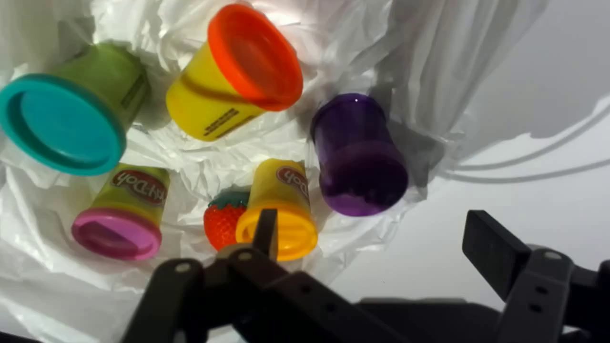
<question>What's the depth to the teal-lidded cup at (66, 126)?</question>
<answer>15.2cm</answer>
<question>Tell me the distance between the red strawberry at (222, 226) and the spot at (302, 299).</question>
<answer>15.1cm</answer>
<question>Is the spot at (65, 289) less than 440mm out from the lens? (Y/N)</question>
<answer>Y</answer>
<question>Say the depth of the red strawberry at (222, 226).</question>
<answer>22.8cm</answer>
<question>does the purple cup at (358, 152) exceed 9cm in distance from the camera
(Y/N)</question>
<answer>Y</answer>
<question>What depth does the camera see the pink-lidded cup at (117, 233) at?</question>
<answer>21.1cm</answer>
